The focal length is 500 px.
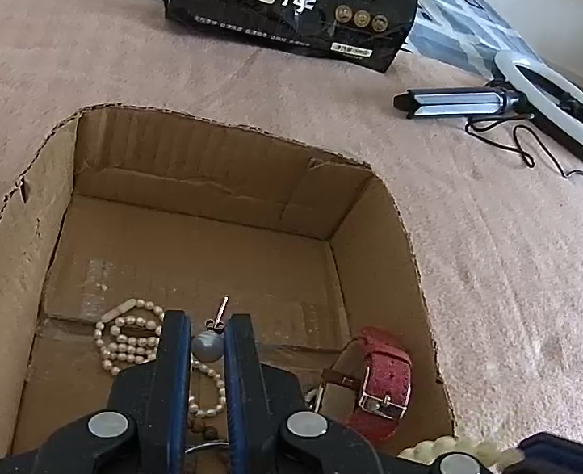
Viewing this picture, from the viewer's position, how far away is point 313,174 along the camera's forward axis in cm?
26.5

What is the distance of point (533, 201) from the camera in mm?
440

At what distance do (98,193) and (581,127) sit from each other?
0.565 meters

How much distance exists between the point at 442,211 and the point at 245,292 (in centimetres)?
18.9

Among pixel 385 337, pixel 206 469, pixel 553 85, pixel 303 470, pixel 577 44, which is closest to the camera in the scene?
pixel 303 470

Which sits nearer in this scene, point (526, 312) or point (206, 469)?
point (206, 469)

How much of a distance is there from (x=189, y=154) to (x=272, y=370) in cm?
17.2

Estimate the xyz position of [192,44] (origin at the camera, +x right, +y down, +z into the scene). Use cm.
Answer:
(-8.2, -16.7, 40.3)

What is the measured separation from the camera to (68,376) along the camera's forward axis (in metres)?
0.194

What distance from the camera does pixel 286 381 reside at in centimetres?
9.7

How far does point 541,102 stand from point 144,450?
626mm

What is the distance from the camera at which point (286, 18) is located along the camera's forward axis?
420 millimetres

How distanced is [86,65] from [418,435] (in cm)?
33.0

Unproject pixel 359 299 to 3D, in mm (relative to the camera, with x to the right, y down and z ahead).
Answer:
(36, 33, 261)

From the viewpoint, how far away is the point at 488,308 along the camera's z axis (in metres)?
0.321

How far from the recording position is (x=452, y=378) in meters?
0.273

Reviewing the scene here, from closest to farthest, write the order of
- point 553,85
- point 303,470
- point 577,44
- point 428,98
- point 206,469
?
point 303,470, point 206,469, point 428,98, point 553,85, point 577,44

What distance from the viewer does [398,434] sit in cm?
20.1

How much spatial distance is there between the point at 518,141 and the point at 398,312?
1.241 feet

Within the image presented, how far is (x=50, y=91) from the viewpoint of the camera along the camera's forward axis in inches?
12.01

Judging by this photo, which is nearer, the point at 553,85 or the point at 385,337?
the point at 385,337

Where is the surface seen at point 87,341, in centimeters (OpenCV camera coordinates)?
(-8.9, 4.8, 20.6)
